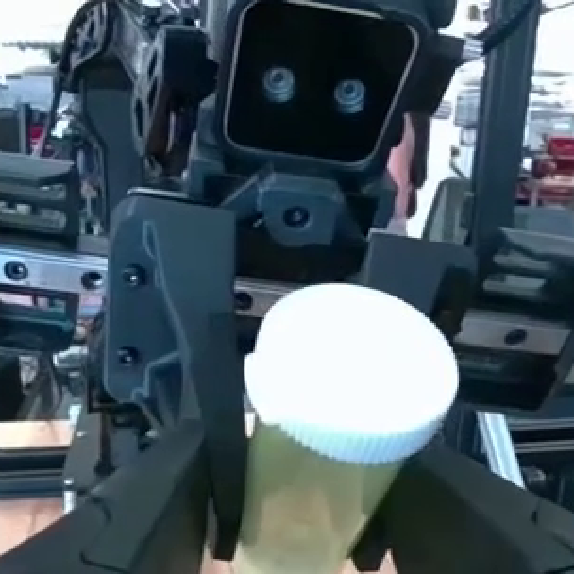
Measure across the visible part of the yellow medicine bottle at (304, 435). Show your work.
Physical span ≈ 2.4 cm
Opposite edges: (249, 399), (386, 489)
Apparent span = sqrt((386 - 249)^2 + (489 - 399)^2) = 164 px
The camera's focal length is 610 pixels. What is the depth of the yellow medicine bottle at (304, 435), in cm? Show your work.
Depth = focal length * physical span / apparent span = 610 * 2.4 / 164 = 8.9 cm
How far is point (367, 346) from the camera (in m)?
0.086
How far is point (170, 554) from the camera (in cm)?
7.3
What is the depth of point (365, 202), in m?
0.168
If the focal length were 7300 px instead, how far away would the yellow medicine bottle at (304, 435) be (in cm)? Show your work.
Depth = focal length * physical span / apparent span = 7300 * 2.4 / 164 = 106.8 cm
